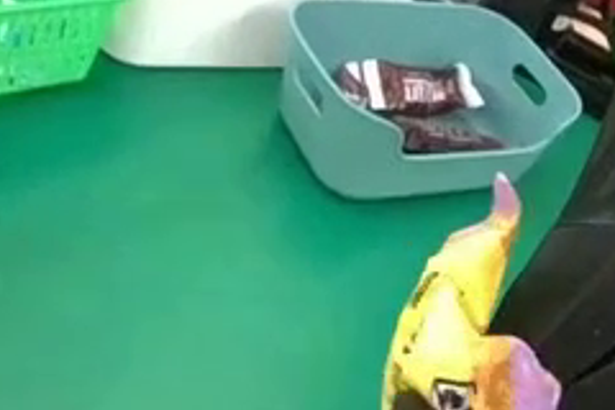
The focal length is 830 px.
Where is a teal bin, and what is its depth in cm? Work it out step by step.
Location: (342, 29)
Opposite edges: (280, 99), (577, 99)
Size in pixels = 577 - 280 = 297 px
Physical size ≈ 16.3 cm
Distance = focal length × physical size / size in pixels = 830 × 16.3 / 297 = 45.6 cm
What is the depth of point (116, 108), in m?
0.414
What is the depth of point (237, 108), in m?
0.443
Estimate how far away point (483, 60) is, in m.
0.497
